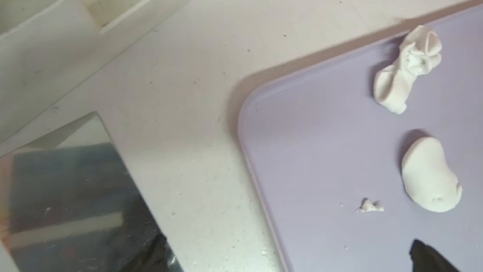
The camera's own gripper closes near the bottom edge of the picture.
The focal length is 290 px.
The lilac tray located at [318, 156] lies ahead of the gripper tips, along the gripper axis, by 0.136 m.
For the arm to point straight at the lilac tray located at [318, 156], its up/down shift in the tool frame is 0.063 m down.
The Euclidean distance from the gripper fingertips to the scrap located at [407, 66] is 0.230 m.
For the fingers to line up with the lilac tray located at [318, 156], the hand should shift 0.028 m right.
